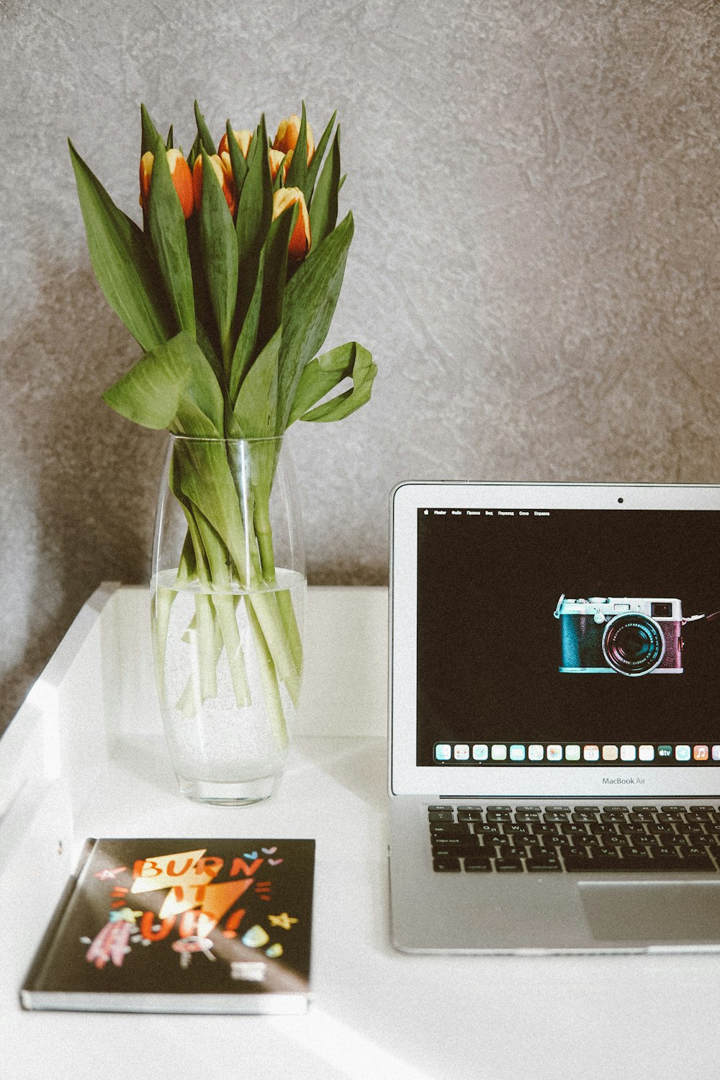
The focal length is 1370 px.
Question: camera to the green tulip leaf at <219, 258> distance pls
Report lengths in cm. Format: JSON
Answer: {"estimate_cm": 94.0}

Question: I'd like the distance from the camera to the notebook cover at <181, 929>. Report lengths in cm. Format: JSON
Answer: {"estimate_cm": 86.9}

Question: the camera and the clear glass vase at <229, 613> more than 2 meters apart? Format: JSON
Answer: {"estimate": false}

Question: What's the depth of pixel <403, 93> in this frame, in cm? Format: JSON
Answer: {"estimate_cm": 117.0}

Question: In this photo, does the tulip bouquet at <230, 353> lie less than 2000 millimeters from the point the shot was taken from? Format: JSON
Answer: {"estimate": true}

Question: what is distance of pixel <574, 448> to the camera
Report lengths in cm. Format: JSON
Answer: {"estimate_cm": 122.2}

